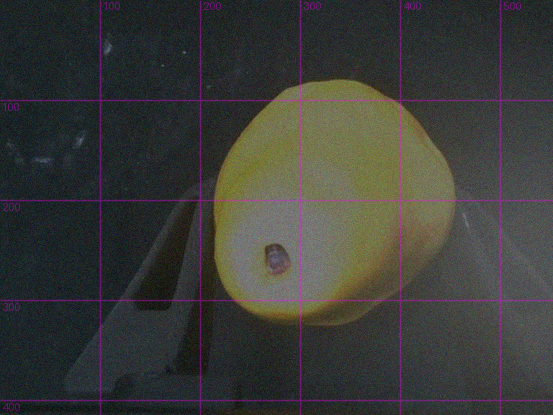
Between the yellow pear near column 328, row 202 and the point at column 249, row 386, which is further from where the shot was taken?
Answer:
For the point at column 249, row 386 versus the yellow pear near column 328, row 202, the deeper object is the point at column 249, row 386.
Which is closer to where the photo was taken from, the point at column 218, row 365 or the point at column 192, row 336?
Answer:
Of the point at column 218, row 365 and the point at column 192, row 336, nearest the camera position is the point at column 192, row 336.
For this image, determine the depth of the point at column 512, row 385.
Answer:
The distance from the camera to the point at column 512, row 385 comes out to 7.9 centimeters.
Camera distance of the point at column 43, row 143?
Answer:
The estimated depth of the point at column 43, row 143 from the camera is 14.4 centimeters.
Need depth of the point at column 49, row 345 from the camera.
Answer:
From where the picture was taken, the point at column 49, row 345 is about 14.7 centimeters away.
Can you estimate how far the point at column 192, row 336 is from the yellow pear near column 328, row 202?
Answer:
From the yellow pear near column 328, row 202 to the point at column 192, row 336 it is 4.6 centimeters.
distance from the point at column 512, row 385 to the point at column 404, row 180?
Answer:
distance from the point at column 512, row 385 to the point at column 404, row 180 is roughly 5.3 centimeters
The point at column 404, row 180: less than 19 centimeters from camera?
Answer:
yes
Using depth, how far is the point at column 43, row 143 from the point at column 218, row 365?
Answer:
The Euclidean distance from the point at column 43, row 143 to the point at column 218, row 365 measures 10.6 centimeters.
